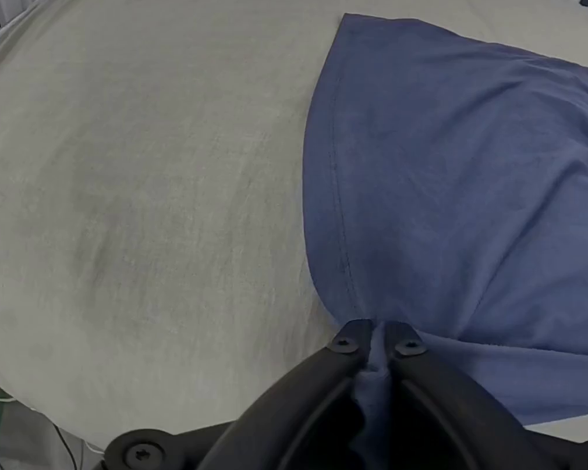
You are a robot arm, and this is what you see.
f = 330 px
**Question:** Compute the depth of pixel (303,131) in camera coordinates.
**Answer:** 25.7 cm.

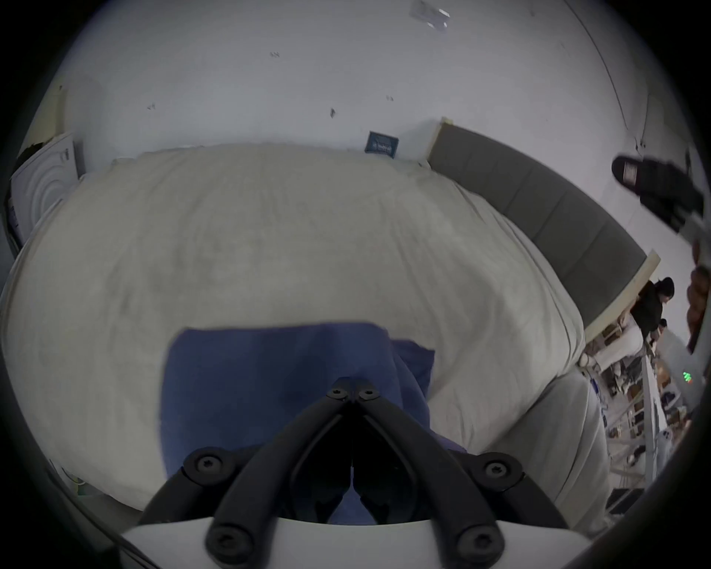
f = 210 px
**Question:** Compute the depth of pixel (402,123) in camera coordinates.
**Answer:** 94.0 cm.

